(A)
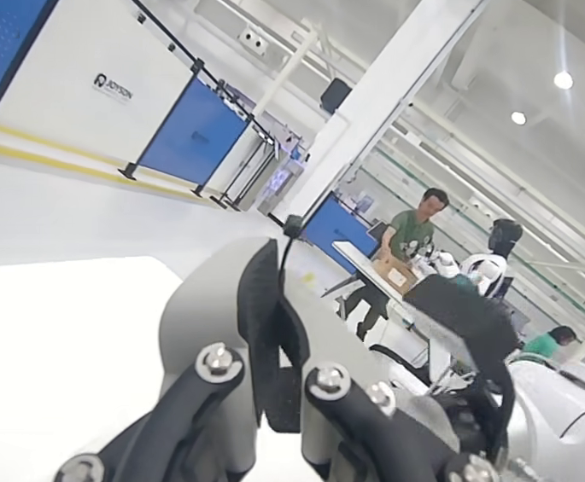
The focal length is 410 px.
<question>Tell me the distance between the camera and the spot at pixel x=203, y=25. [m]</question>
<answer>It's roughly 5.6 metres from the lens.</answer>
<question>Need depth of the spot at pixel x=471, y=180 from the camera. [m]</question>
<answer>Roughly 6.1 metres.</answer>
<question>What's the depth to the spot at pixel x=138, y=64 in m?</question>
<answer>The spot at pixel x=138, y=64 sits about 2.9 metres away.</answer>
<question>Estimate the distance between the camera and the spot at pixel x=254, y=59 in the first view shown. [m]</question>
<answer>It's roughly 5.8 metres from the lens.</answer>
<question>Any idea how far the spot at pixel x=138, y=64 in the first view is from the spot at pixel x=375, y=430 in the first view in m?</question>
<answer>Looks like 3.3 metres.</answer>
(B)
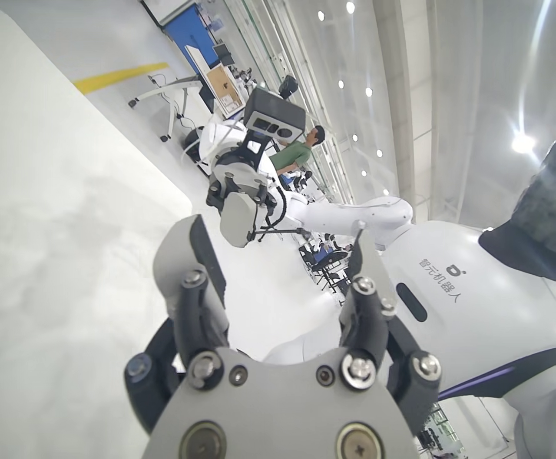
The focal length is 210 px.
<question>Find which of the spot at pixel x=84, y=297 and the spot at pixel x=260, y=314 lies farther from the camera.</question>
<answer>the spot at pixel x=260, y=314</answer>
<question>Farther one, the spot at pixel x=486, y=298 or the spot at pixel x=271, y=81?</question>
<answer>the spot at pixel x=271, y=81</answer>
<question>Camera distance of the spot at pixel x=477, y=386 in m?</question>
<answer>Depth: 0.3 metres.</answer>
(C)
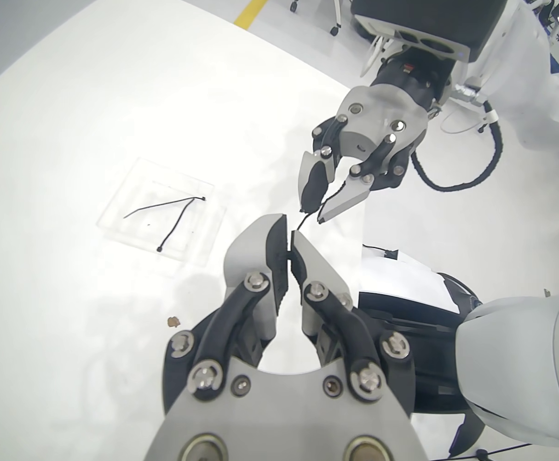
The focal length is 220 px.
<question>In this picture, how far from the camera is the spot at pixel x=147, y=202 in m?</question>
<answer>That's 0.3 metres.</answer>
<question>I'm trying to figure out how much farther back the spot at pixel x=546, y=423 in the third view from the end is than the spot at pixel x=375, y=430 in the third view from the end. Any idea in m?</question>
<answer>Approximately 0.2 metres.</answer>
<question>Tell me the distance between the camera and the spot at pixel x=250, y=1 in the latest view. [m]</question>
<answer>Roughly 1.6 metres.</answer>
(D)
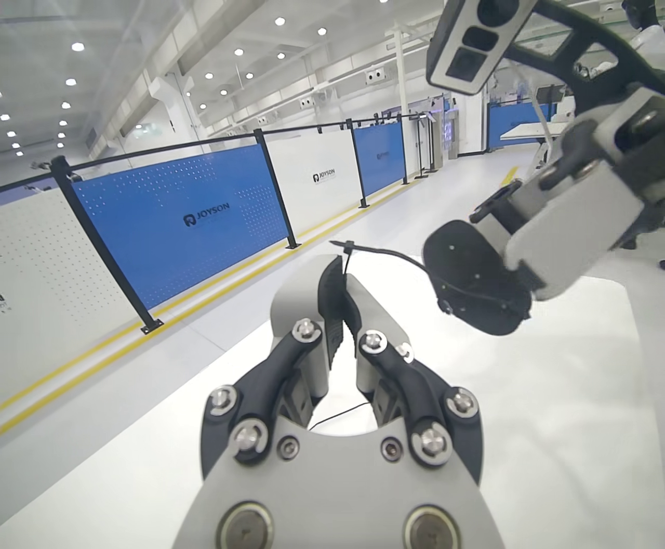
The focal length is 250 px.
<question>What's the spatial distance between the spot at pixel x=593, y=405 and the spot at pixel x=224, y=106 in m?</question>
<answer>7.2 metres or so.</answer>
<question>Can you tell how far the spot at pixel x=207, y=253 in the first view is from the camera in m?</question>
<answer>I'd estimate 3.3 metres.</answer>
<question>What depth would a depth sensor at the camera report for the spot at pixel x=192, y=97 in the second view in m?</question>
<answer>It's 3.7 metres away.</answer>
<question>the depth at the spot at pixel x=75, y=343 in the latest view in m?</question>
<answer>I'd say 1.6 metres.</answer>
